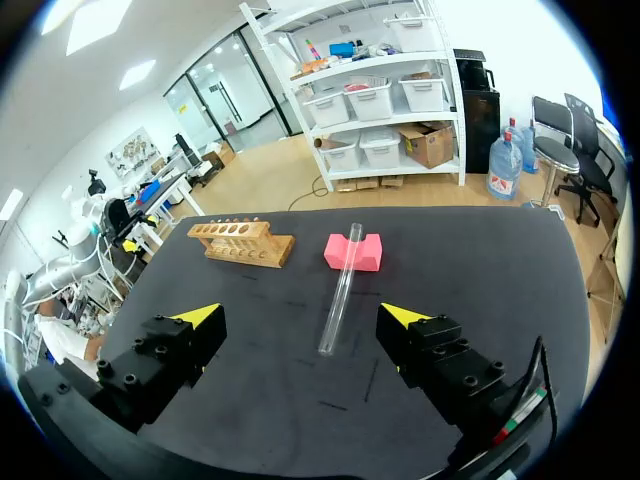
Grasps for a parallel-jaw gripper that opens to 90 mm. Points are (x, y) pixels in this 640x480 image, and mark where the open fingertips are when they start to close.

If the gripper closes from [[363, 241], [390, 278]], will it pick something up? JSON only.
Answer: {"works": false, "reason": "finger_hits_object"}

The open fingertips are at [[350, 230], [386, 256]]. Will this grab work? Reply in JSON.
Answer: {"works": false, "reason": "off_balance"}

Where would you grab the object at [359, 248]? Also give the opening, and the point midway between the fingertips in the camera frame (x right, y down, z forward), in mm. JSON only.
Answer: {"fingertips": [[319, 260], [363, 282]], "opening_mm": 87, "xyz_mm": [50, 58, 317]}

